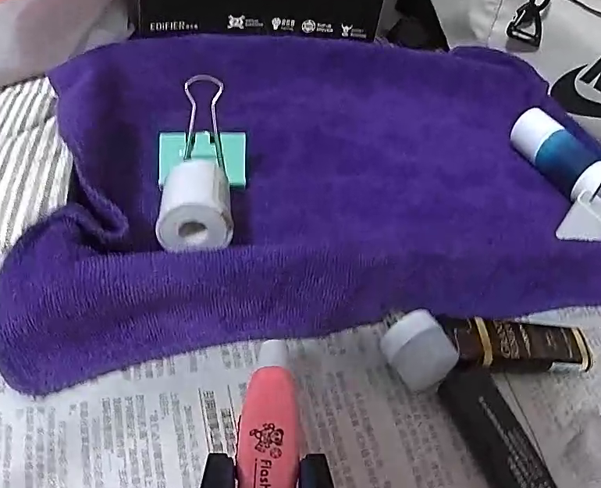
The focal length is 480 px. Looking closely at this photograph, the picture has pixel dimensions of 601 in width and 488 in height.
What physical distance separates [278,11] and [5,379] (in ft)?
1.18

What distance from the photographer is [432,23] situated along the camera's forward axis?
0.46 meters

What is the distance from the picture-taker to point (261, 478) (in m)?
0.11

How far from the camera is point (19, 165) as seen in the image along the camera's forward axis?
0.778 ft

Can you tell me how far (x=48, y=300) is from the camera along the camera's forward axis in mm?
135

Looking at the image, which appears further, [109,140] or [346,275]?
[109,140]

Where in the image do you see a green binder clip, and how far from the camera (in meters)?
(204, 147), 0.224 meters

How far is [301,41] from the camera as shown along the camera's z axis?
311 mm

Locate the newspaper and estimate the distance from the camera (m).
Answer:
(37, 397), 0.141 m

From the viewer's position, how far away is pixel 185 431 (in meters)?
0.14

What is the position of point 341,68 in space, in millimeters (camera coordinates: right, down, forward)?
(30, -125, 323)

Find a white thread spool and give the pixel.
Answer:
[193,206]

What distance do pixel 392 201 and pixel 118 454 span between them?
0.575 ft

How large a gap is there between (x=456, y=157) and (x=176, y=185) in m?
0.18

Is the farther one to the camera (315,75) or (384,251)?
(315,75)

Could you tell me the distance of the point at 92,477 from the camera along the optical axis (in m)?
0.13

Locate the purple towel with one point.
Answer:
(350,240)

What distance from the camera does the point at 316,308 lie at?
0.558 ft

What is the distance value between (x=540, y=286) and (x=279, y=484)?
0.506 feet

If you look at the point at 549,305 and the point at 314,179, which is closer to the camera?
the point at 549,305

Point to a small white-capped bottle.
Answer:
[417,346]

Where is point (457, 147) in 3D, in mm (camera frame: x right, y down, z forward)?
(103, -67, 301)

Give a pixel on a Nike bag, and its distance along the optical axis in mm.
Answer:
(599, 62), 338 mm
